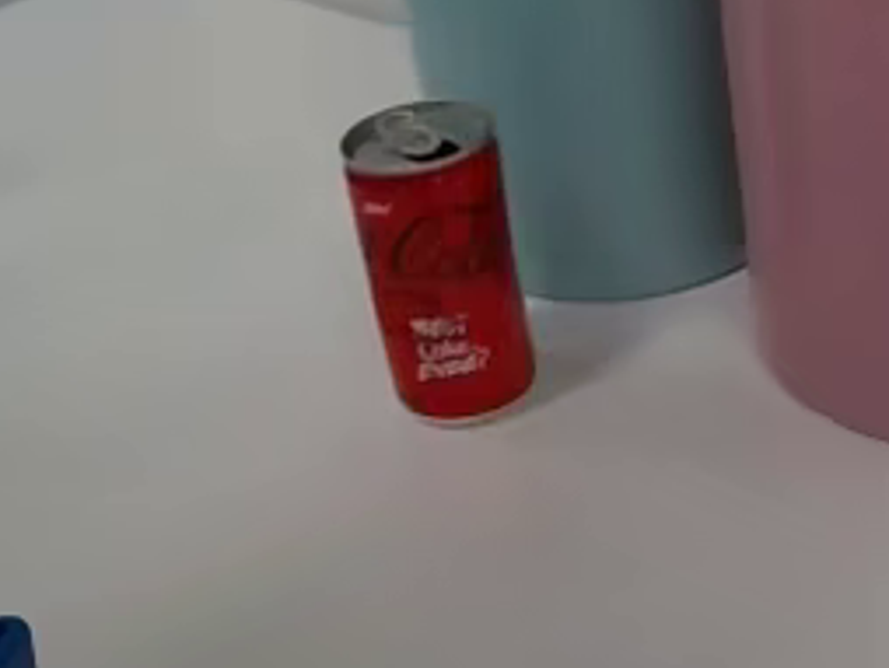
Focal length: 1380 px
Question: Give your best guess for how wide the red aluminum can seen at (x=428, y=201) is. Give it in centimeters.
Answer: 4.8

Question: From the image, estimate how long the red aluminum can seen at (x=428, y=201) really is. Give it in centimeters.
Answer: 11.0

Question: Report the depth value at the red aluminum can seen at (x=428, y=201). Give it in centimeters.
Answer: 43.8

